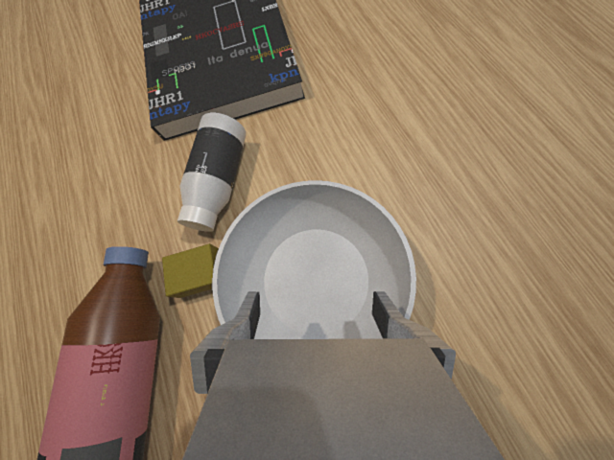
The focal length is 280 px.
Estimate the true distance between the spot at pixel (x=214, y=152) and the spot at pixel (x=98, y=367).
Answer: 0.17m.
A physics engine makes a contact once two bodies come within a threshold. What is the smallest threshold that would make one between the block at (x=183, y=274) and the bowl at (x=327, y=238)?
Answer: 0.01m.
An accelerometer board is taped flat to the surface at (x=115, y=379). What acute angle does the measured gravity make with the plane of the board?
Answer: 41 degrees.
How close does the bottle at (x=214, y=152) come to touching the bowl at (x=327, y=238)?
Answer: 0.03m.
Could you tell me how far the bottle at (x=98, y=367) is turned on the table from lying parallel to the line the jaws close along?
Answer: 88 degrees.
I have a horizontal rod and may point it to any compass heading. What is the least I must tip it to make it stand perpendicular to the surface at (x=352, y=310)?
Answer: 90 degrees.
